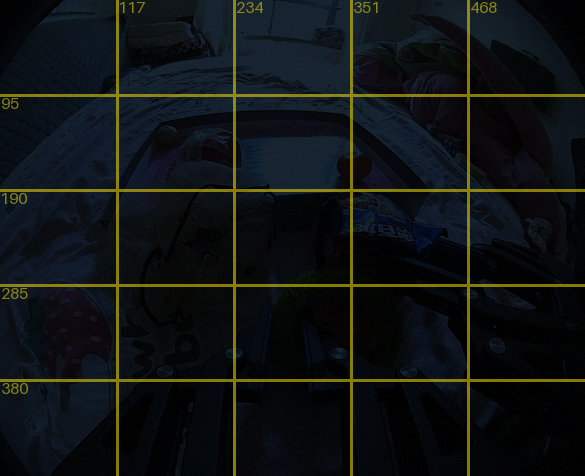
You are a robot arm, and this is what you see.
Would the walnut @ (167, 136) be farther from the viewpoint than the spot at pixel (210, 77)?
no
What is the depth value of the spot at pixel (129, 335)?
approximately 112 mm
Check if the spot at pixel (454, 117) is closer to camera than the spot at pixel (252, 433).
no
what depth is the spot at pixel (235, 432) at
approximately 94 mm
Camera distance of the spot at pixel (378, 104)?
approximately 493 mm
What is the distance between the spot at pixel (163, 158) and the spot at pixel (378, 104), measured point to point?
approximately 560 mm
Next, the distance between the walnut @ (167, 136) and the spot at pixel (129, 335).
approximately 264 mm
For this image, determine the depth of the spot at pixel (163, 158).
approximately 242 mm
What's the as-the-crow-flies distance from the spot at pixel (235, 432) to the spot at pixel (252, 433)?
approximately 10 mm
